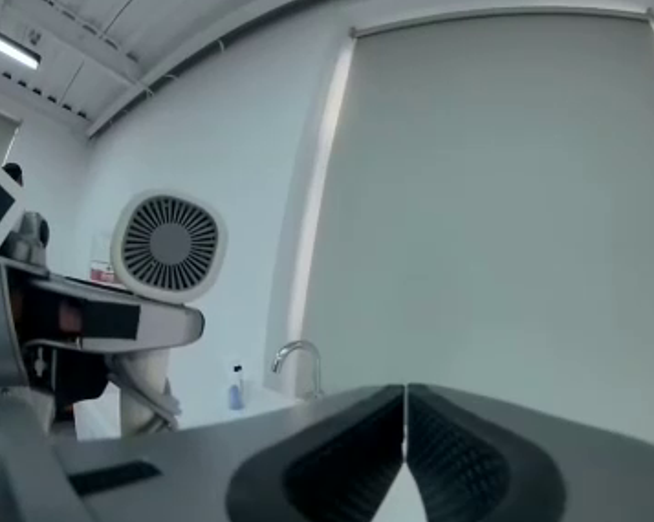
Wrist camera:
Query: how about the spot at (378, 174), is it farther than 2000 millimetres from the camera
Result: Nope.
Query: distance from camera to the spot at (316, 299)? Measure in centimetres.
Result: 103.8 centimetres.
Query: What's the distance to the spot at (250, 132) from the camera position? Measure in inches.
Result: 46.3 inches.
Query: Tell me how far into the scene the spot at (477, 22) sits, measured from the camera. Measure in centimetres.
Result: 85.5 centimetres.
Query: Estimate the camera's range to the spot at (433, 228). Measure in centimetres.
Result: 84.5 centimetres.
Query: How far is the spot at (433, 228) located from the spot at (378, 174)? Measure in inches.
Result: 11.8 inches.
